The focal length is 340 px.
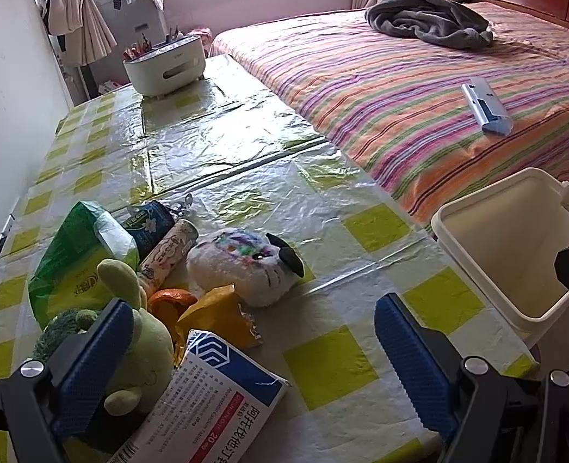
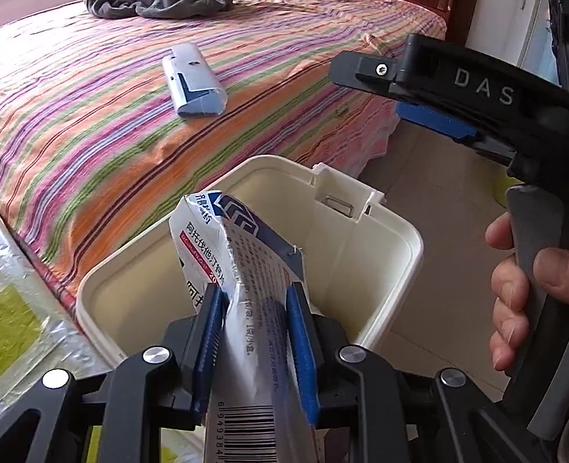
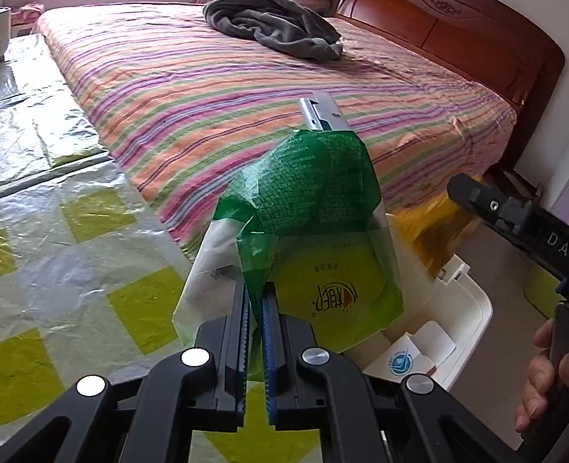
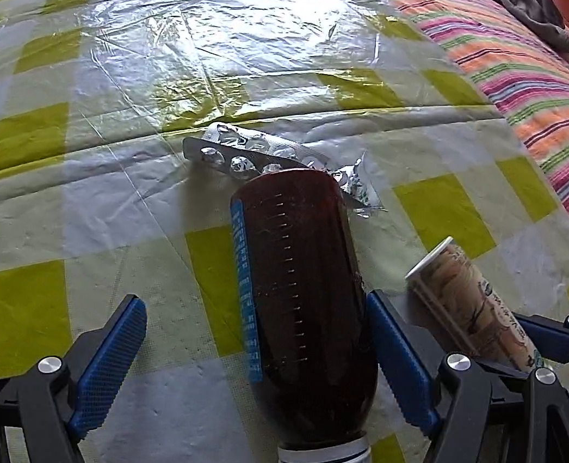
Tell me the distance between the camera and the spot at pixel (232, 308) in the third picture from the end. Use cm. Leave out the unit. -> 10.4
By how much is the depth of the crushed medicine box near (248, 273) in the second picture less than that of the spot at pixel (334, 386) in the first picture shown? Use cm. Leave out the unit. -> 11.1
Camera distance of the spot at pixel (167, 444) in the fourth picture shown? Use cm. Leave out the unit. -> 9.9
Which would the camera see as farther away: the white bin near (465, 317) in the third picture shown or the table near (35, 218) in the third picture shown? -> white bin
